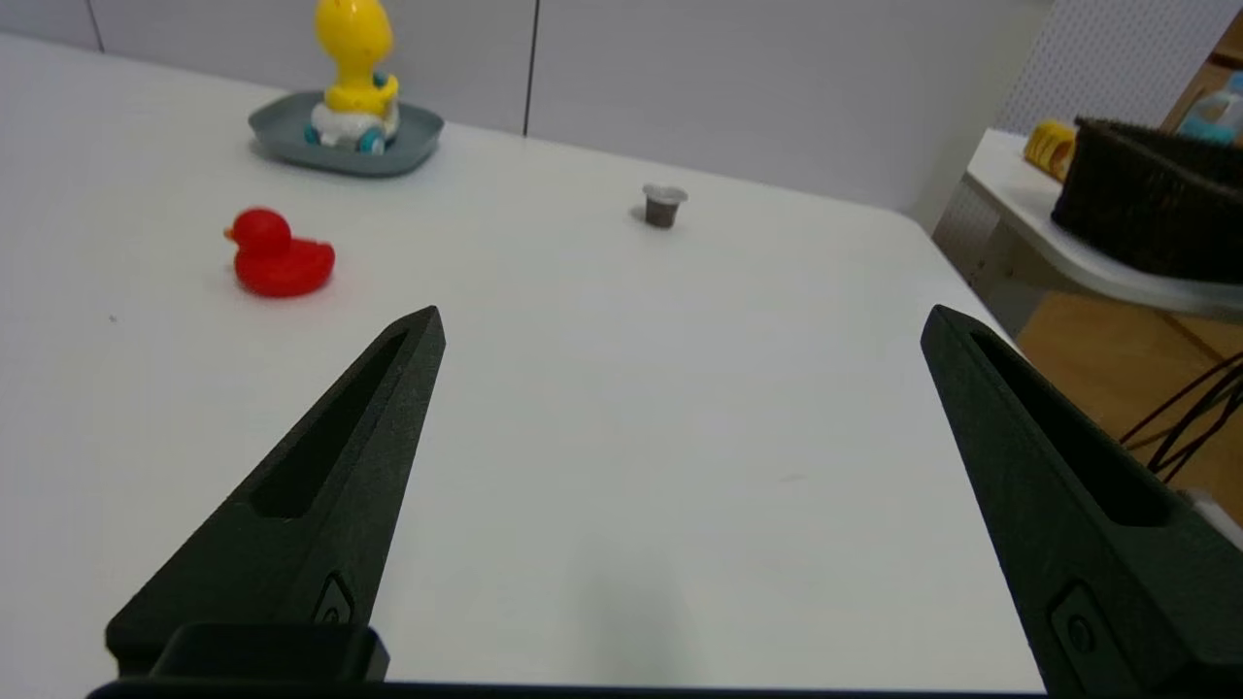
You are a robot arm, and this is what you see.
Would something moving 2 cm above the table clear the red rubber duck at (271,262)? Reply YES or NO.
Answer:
NO.
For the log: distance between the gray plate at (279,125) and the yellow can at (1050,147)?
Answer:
Approximately 99.7 cm.
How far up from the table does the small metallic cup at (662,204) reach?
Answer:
Its top is 2.6 cm up.
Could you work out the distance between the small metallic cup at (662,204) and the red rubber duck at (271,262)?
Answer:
Roughly 27.4 cm.
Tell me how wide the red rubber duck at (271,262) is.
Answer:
Somewhere near 3.7 cm.
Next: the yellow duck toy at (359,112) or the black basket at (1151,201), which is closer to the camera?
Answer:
The yellow duck toy, by the look of it.
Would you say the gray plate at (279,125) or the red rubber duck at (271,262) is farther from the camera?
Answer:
The gray plate lies farther out.
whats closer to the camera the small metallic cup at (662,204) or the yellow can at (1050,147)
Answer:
That would be the small metallic cup.
